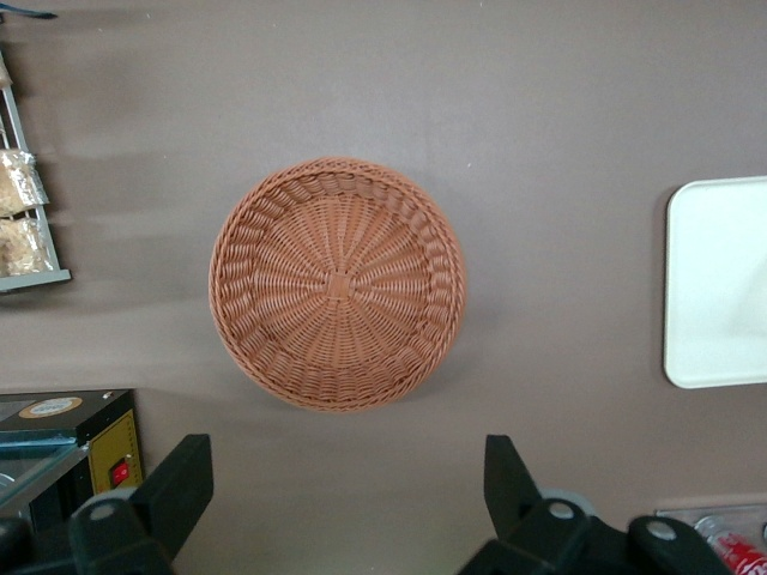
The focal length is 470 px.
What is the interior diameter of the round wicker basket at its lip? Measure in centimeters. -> 27
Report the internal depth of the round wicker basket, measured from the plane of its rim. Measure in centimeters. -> 4
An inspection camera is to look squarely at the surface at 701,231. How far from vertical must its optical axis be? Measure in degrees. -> 0
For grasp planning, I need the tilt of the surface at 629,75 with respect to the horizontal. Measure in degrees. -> 0
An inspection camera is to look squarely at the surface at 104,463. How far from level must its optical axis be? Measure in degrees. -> 2
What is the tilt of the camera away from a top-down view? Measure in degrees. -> 8
